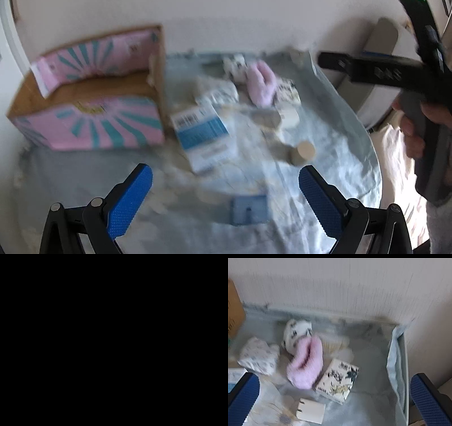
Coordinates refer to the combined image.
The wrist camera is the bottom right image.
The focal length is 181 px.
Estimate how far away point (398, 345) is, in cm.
27.1
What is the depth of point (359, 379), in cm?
28.4
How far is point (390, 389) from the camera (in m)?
0.271
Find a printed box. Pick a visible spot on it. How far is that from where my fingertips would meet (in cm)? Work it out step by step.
Where the fingertips would meet: at (334, 369), depth ≈ 12.9 cm
Printed box: at (338, 381), depth ≈ 25.8 cm
Forward = object depth - fingertip depth = 25.8 - 12.9 = 12.9 cm
Right of the fingertips ≈ 0.7 cm
Down from the fingertips ≈ 5.5 cm
Total distance = √(forward² + right² + down²) = √(12.9² + 0.7² + 5.5²) = 14.0 cm
